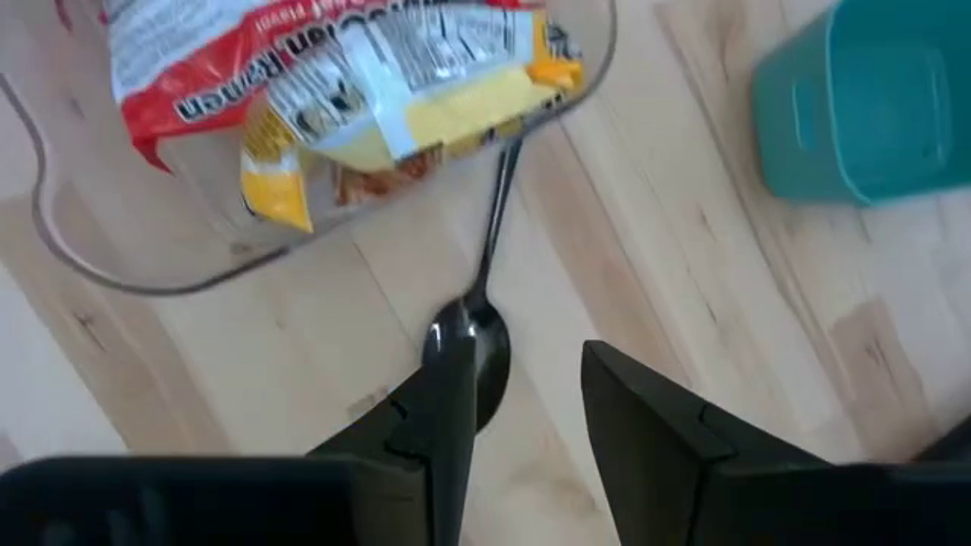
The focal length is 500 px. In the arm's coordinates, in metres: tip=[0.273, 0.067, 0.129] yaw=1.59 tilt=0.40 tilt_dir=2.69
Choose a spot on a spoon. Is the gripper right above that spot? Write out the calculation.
Spoon: at (466, 319)
Going straight down, the gripper lands at: (453, 311)
Error right in the image ≈ 0.006 m
Error up in the image ≈ -0.003 m
Image right, in the arm's axes = (cos(yaw), sin(yaw)) = (cos(1.59), sin(1.59)) = (-0.019, 1.000)
Image up, in the arm's axes = (-sin(yaw), cos(yaw)) = (-1.000, -0.019)
Move = error right × image right + error up × image up = 0.006 × (-0.019, 1.000) + (-0.003) × (-1.000, -0.019) = (0.003, 0.006) m
New position = tip + move = (0.273, 0.067) + (0.003, 0.006) = (0.276, 0.073) m
Distance to move = √(0.003² + 0.006²) = 0.007 m
Lined up (within 0.02 m)? 0.007 < 0.02, so yes
